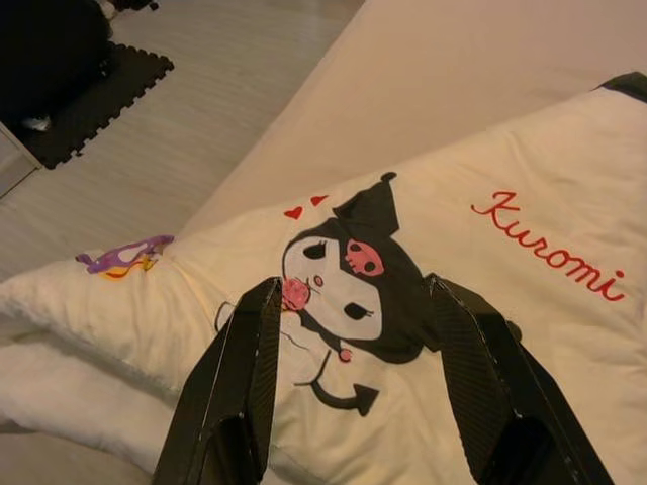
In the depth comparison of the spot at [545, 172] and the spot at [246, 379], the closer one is the spot at [246, 379].
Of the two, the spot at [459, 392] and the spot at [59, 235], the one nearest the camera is the spot at [459, 392].
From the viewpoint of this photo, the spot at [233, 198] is 57.5 cm away.
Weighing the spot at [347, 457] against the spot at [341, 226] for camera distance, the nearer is the spot at [347, 457].
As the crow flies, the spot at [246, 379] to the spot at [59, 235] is 123.9 cm.
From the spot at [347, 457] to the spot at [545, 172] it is 34.3 cm.
